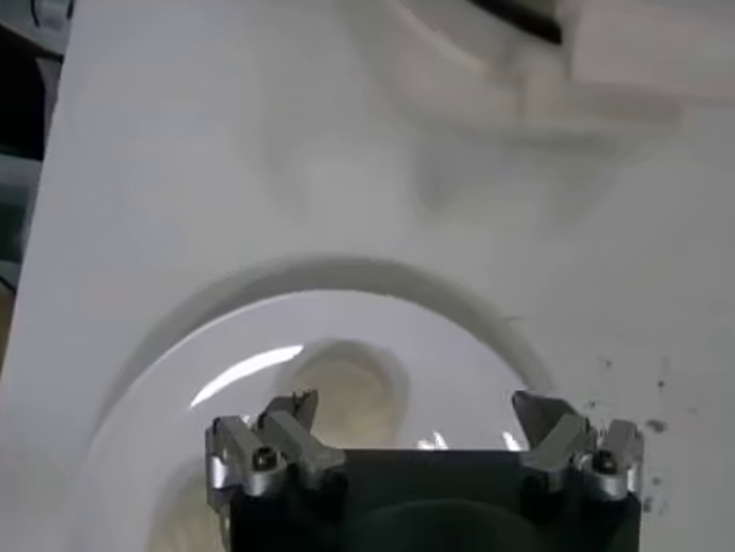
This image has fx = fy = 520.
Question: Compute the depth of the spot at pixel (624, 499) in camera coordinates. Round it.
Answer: Looks like 14 cm.

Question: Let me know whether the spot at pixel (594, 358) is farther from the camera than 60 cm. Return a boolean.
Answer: False

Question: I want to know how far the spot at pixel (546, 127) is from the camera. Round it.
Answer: Roughly 37 cm from the viewpoint.

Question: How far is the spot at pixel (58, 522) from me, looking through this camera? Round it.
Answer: 33 cm.

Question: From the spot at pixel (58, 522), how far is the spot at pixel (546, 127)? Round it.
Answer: I'd say 42 cm.

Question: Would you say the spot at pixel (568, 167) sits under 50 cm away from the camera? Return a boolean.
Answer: True

